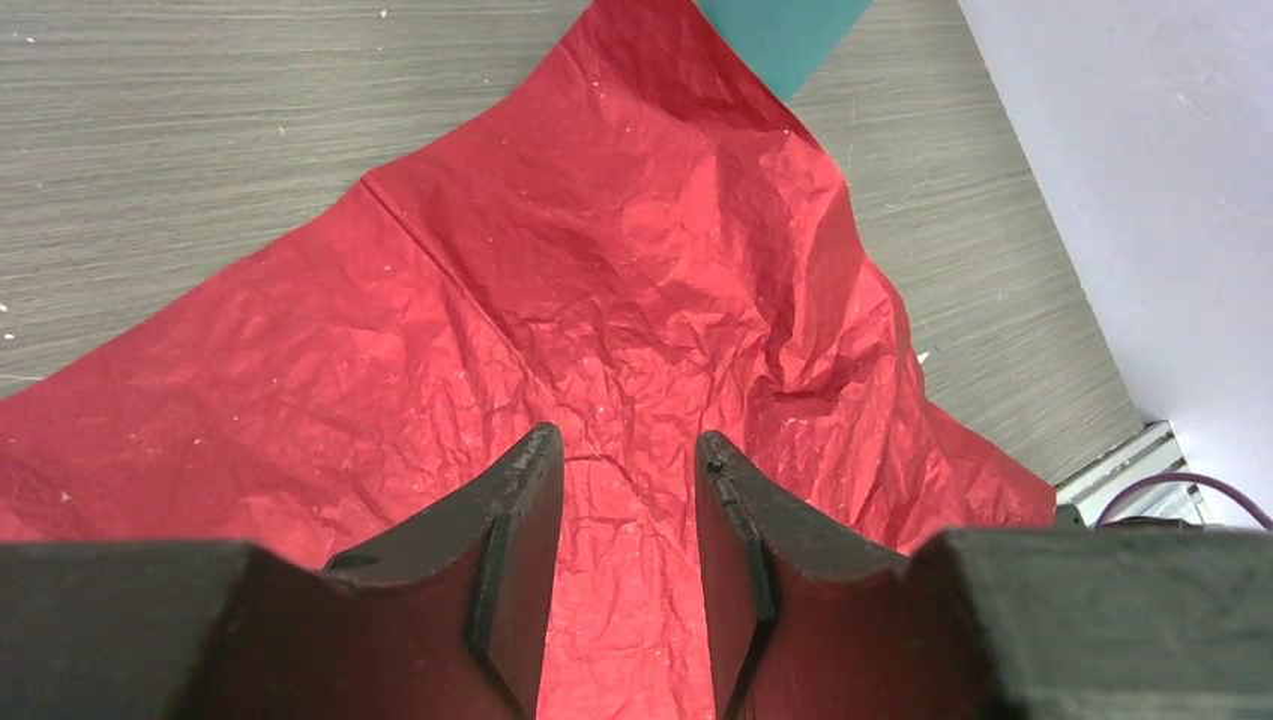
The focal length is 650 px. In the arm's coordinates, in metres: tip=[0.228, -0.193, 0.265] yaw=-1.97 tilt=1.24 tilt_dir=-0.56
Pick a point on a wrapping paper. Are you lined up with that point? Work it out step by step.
Wrapping paper: at (595, 270)
Going straight down, the gripper lands at: (445, 526)
Gap right in the image ≈ 0.082 m
Gap up in the image ≈ 0.170 m
Image right, in the arm's axes = (cos(yaw), sin(yaw)) = (cos(-1.97), sin(-1.97)) = (-0.389, -0.921)
Image up, in the arm's axes = (-sin(yaw), cos(yaw)) = (0.921, -0.389)
Move = gap right × image right + gap up × image up = 0.082 × (-0.389, -0.921) + 0.170 × (0.921, -0.389) = (0.125, -0.142) m
Target = tip + move = (0.228, -0.193) + (0.125, -0.142) = (0.353, -0.335) m
Length of the move = √(0.125² + (-0.142)²) = 0.189 m
Lined up (within 0.02 m)? 0.189 ≥ 0.02, so no
